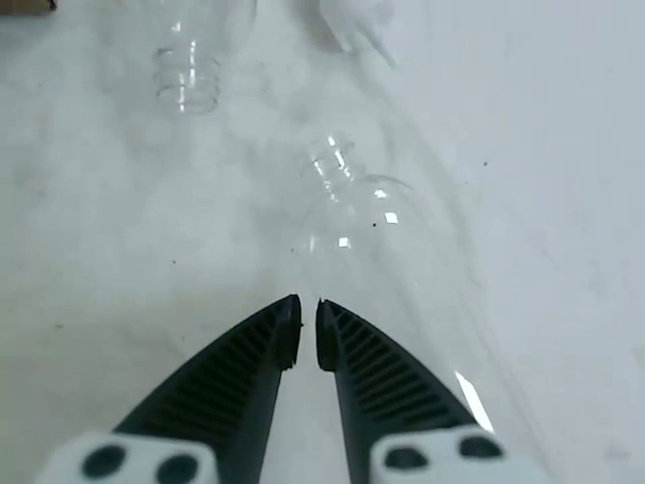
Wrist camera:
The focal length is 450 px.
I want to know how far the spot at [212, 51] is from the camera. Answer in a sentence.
Along the camera's viewing axis, the spot at [212, 51] is 16.8 cm out.

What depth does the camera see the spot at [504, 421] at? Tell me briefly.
The spot at [504, 421] is at a depth of 16.7 cm.

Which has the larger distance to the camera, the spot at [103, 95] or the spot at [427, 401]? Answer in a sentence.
Between the spot at [103, 95] and the spot at [427, 401], the more distant from the lens is the spot at [103, 95].

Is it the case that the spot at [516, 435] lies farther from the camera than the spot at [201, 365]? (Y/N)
Y

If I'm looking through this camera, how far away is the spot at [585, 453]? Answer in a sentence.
Along the camera's viewing axis, the spot at [585, 453] is 17.2 cm out.

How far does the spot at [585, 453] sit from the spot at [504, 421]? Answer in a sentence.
The segment joining the spot at [504, 421] and the spot at [585, 453] has a length of 3.6 cm.

